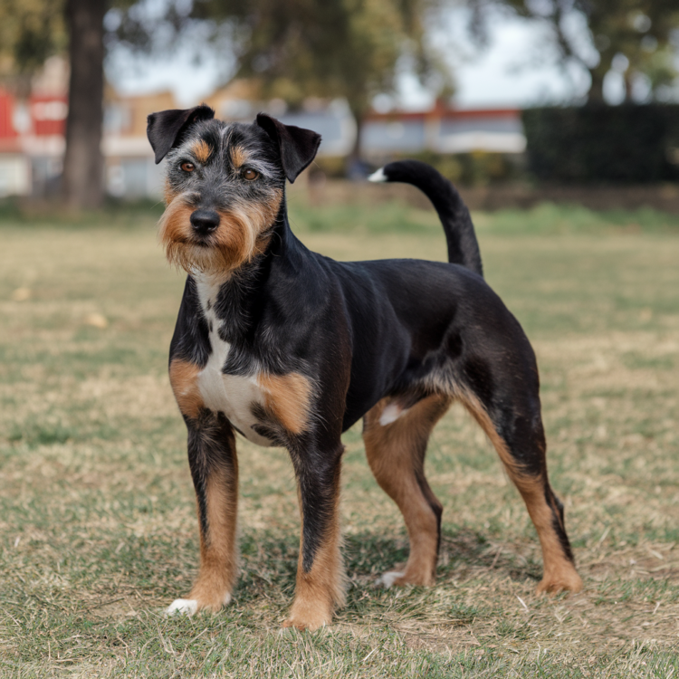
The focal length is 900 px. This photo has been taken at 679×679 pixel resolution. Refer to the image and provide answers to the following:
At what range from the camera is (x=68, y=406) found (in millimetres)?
6895

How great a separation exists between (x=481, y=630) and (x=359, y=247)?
16.6 metres

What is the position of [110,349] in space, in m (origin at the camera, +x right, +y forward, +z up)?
(-2.26, 8.94, -0.10)

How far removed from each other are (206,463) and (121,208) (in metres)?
25.5

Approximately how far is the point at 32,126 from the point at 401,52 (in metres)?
40.9

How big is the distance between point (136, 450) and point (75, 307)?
6059 millimetres

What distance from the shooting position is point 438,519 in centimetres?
437

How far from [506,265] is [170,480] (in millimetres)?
12618

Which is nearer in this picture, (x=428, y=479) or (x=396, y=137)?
(x=428, y=479)

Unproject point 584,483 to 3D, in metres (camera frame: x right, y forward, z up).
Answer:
(1.49, 5.50, -0.88)

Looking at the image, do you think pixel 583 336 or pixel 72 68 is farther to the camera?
pixel 72 68

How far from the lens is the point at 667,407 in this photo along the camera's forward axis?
7.29 metres

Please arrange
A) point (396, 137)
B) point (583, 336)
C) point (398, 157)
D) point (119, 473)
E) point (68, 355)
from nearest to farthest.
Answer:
point (119, 473)
point (68, 355)
point (583, 336)
point (398, 157)
point (396, 137)

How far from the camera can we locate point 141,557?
4.24m

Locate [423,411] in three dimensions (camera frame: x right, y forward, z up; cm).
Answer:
(41, 445, -35)

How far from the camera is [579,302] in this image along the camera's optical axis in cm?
1274

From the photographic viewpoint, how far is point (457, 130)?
220 feet

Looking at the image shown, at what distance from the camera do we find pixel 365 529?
15.7 ft

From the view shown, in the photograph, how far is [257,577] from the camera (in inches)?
161

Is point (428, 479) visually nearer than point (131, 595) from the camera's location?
No

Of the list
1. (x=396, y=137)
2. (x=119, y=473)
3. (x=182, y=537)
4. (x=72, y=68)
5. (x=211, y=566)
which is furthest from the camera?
(x=396, y=137)

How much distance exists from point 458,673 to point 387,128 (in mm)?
69067

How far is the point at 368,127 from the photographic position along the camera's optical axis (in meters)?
69.5
